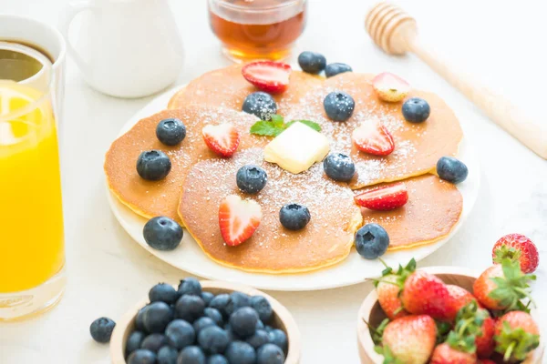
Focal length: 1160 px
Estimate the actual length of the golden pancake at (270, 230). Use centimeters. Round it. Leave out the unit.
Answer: 12
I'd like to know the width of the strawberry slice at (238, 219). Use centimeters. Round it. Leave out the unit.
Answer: 3
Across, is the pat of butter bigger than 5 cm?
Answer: Nope.
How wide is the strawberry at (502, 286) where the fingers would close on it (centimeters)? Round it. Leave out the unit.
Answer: 4
